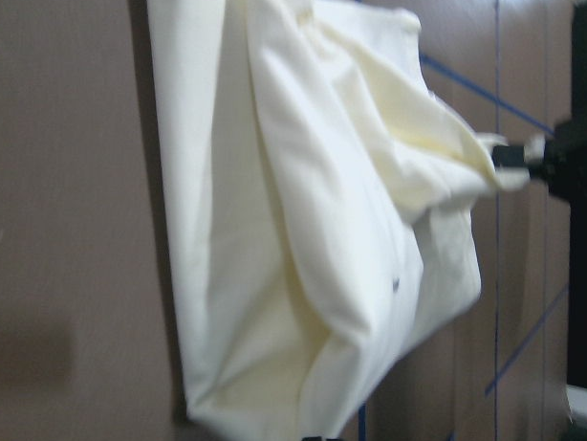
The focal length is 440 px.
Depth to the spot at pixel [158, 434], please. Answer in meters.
Around 0.192 meters.
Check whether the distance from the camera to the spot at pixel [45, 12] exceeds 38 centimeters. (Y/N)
N
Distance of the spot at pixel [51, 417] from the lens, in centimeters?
Depth: 16.0 centimeters.
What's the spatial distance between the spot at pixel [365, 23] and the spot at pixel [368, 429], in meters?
Roughly 0.291 meters in a straight line.
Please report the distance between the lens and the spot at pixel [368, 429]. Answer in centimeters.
The depth is 33.7 centimeters.
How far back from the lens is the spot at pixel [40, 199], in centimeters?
The camera is 15.6 centimeters from the spot at pixel [40, 199].
